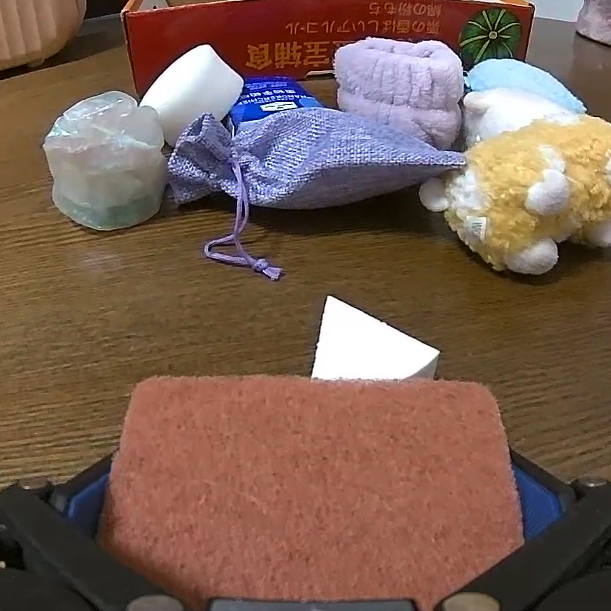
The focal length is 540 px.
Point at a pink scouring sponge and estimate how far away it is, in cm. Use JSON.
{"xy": [310, 486], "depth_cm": 11.4}
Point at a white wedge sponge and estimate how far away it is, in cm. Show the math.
Pixel: (372, 349)
Endpoints: (318, 336), (438, 359)
Size in pixels = √((438 - 318)² + (359 - 336)²) = 122 px
Real size ≈ 3.8 cm
Distance = focal length · real size / size in pixels = 540 · 3.8 / 122 = 16.8 cm
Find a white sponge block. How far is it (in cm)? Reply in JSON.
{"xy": [192, 89], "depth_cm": 27.7}
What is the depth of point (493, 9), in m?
0.364
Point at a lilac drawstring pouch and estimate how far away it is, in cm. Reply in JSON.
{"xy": [310, 161], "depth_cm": 22.0}
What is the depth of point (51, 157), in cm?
21.9
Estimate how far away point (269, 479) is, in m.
0.115
